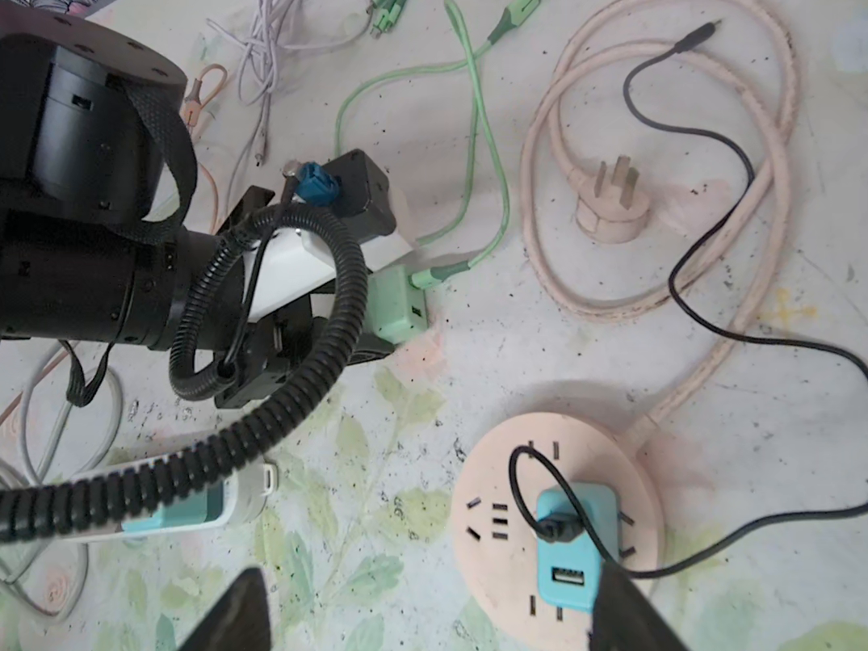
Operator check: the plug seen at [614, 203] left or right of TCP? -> Right.
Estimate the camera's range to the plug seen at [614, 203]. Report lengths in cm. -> 27.9 centimetres.
